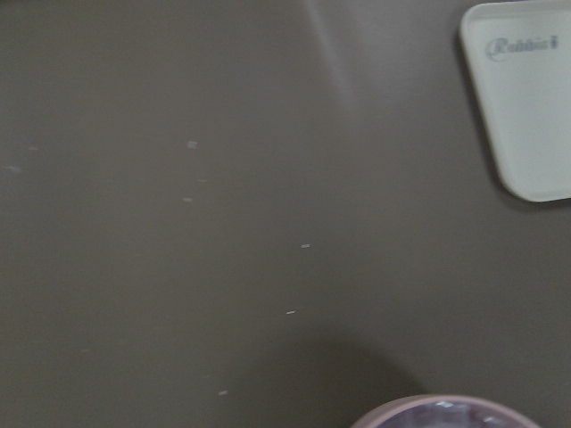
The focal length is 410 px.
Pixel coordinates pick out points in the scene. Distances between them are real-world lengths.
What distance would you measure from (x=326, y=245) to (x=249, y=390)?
147 millimetres

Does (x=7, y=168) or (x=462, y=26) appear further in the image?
(x=462, y=26)

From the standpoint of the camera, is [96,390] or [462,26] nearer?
[96,390]

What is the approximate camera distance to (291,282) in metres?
0.386

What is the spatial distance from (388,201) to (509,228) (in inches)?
4.96

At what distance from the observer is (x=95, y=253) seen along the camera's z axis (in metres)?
0.375

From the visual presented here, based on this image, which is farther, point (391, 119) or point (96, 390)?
point (391, 119)

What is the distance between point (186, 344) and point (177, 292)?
47 millimetres

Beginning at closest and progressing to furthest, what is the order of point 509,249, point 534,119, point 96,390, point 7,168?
point 96,390, point 7,168, point 509,249, point 534,119

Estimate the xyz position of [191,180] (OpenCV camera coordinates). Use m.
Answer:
(-0.090, -0.034, 0.395)

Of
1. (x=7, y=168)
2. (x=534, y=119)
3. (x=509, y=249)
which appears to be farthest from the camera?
(x=534, y=119)

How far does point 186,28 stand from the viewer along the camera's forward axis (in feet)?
1.384

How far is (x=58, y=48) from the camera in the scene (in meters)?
0.406

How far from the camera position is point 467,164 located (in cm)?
42.2

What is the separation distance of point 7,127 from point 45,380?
233mm

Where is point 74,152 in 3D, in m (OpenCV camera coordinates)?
(-0.199, -0.060, 0.390)

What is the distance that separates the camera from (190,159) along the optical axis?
0.398 m

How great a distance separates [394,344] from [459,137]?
8.61 inches

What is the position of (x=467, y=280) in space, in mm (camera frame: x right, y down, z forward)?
(176, 62, 401)

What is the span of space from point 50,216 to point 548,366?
0.486m

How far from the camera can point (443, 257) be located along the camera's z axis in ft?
1.323

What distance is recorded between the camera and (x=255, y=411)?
1.194 ft

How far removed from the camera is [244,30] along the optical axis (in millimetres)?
427
